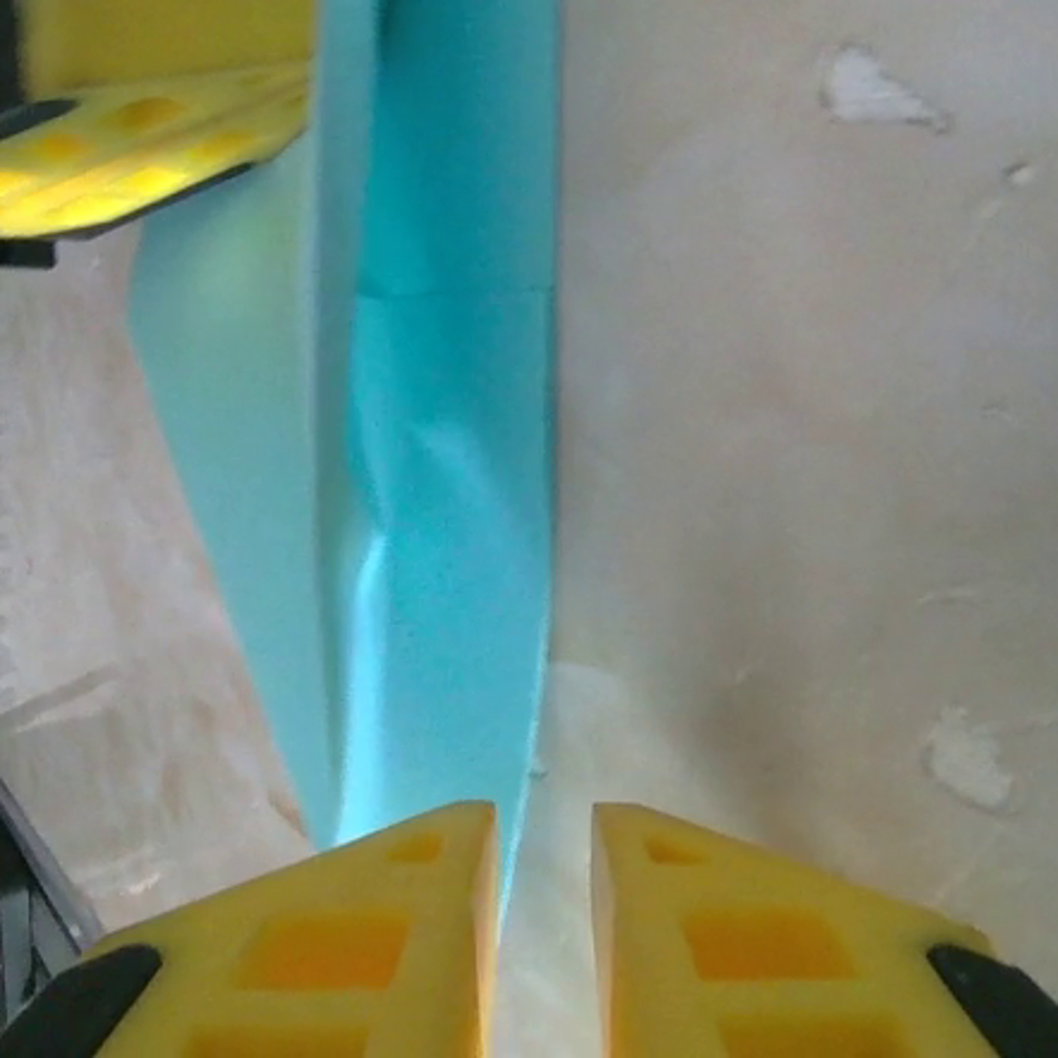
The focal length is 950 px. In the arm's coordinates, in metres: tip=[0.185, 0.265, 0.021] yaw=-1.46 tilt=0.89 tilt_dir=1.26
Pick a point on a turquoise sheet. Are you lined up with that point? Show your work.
Turquoise sheet: pixel (341, 309)
Spot straight below the gripper: (639, 807)
Offset right in the image ~ -0.044 m
Offset up in the image ~ 0.055 m
Image right, in the arm's axes = (cos(yaw), sin(yaw)) = (cos(-1.46), sin(-1.46)) = (0.111, -0.994)
Image up, in the arm's axes = (-sin(yaw), cos(yaw)) = (0.994, 0.111)
Move = offset right * image right + offset up * image up = -0.044 * (0.111, -0.994) + 0.055 * (0.994, 0.111) = (0.050, 0.050) m
Target = tip + move = (0.185, 0.265) + (0.050, 0.050) = (0.235, 0.315) m
Length of the move = sqrt(0.050**2 + 0.050**2) = 0.071 m
Lined up (within 0.02 m)? 0.071 >= 0.02, so no
